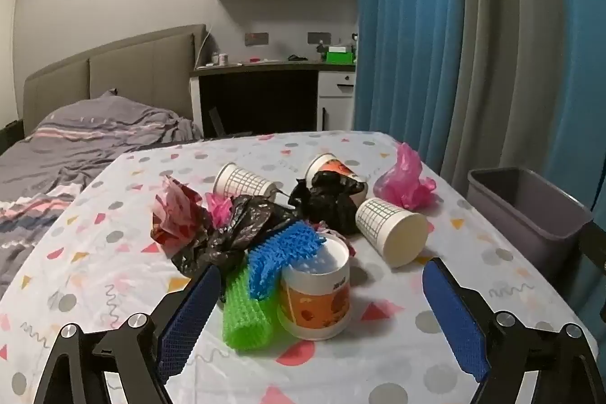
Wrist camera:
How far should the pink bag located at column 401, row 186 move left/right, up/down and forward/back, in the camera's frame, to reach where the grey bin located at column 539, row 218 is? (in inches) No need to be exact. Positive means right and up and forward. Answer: +15, -3, +3
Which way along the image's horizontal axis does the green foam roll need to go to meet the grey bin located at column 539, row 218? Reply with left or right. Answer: right
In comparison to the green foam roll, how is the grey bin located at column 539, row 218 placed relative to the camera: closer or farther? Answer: farther
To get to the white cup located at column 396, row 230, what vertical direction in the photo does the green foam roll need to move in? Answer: up
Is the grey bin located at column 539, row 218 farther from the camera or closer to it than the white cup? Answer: farther
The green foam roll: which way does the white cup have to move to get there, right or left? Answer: left
